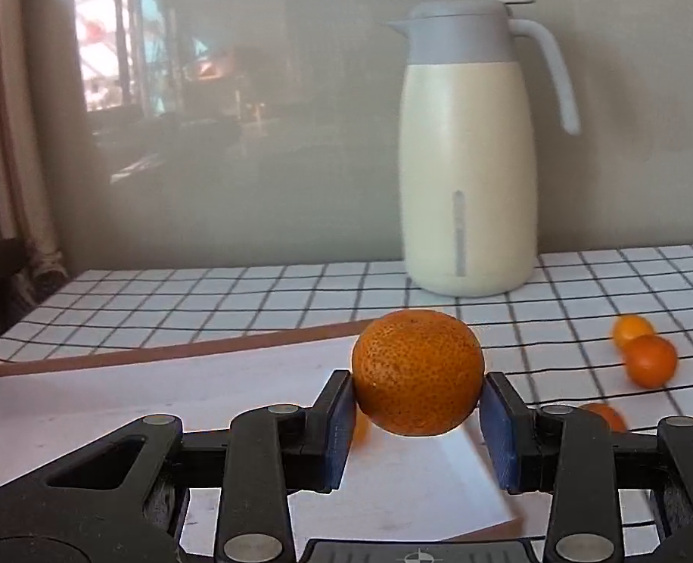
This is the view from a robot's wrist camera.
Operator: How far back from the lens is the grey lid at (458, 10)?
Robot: 0.441 metres
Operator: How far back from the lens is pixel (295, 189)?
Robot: 0.665 metres
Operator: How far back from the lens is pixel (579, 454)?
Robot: 0.083 metres
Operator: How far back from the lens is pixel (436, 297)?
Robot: 0.540 metres
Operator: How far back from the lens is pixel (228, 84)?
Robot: 0.632 metres
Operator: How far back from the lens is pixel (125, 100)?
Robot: 0.657 metres
